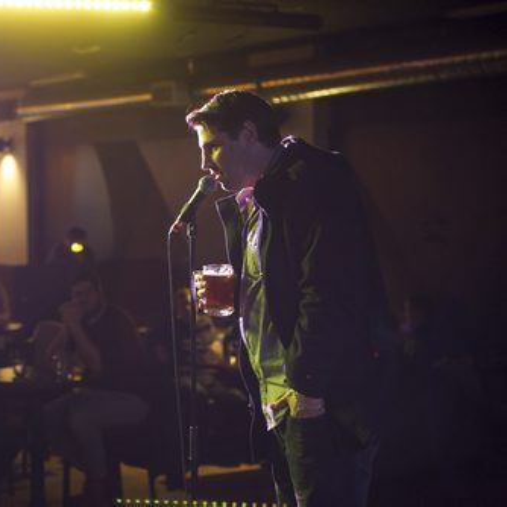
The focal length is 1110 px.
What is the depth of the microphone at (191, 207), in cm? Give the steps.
Edges: (211, 176), (177, 232)
True size across the line of sight ≈ 17.5 cm
Apparent size = √((211 − 177)² + (232 − 176)²) = 66 px
Distance from the camera = focal length × true size / apparent size = 1110 × 17.5 / 66 = 294.3 cm
